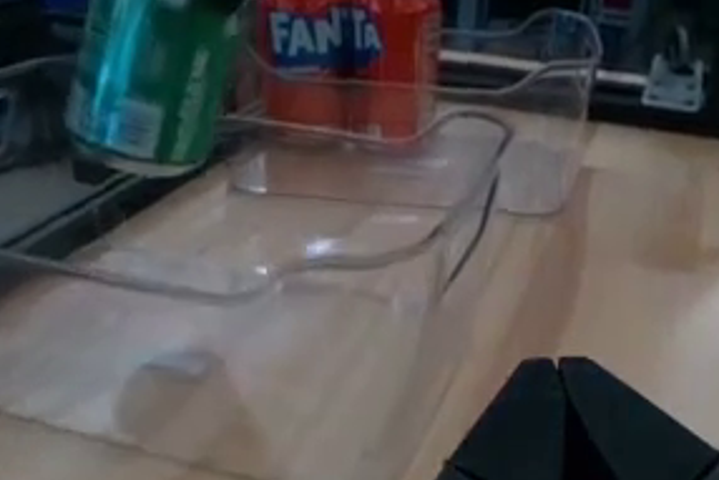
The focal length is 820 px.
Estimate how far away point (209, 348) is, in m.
0.39
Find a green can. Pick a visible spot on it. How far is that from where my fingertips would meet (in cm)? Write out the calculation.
Where the fingertips would meet: pixel (548, 401), depth ≈ 11.0 cm
Green can: pixel (144, 28), depth ≈ 34.8 cm
Forward = object depth - fingertip depth = 34.8 - 11.0 = 23.8 cm
Right of the fingertips ≈ -15.1 cm
Down from the fingertips ≈ -11.8 cm
Total distance = sqrt(forward^2 + right^2 + down^2) = sqrt(23.8^2 + (-15.1)^2 + (-11.8)^2) = 30.6 cm
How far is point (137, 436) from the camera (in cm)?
32.9
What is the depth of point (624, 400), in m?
0.09
